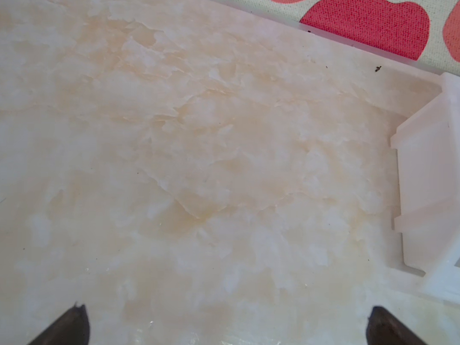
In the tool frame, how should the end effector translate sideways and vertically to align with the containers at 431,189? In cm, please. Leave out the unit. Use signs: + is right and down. +18.3, +5.1
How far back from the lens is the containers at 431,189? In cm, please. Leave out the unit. 25.3
